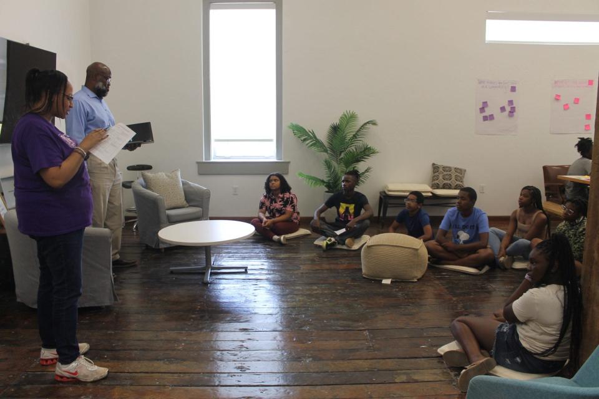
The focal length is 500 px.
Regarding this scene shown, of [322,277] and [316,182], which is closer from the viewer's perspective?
[322,277]

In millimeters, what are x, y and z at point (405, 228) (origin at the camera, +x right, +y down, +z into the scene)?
(1399, 384, 6590)

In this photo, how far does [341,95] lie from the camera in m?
6.64

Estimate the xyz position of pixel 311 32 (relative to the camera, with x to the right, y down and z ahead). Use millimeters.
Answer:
(159, -2181, 6508)

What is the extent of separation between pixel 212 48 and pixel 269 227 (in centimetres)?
264

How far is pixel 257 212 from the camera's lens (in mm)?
6820

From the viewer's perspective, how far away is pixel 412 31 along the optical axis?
6.54m

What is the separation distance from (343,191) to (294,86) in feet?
5.98

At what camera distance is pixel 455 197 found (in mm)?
6371

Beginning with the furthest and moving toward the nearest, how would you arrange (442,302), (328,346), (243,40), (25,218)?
(243,40) > (442,302) > (328,346) > (25,218)

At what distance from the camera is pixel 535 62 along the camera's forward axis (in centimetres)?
666

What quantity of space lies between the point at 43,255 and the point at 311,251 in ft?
10.4

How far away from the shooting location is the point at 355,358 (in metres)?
2.88

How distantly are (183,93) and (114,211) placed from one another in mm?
2631

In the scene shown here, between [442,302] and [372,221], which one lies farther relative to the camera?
[372,221]

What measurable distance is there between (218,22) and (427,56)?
2.81 m

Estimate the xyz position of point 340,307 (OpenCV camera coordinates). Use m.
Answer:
(0.31, 0.80, 3.68)

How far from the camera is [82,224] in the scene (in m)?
2.45

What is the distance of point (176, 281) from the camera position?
428cm

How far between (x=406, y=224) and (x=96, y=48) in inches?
180

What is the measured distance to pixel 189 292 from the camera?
401 cm

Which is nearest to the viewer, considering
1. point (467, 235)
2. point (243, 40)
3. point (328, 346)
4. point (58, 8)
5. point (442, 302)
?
point (328, 346)

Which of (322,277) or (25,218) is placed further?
(322,277)
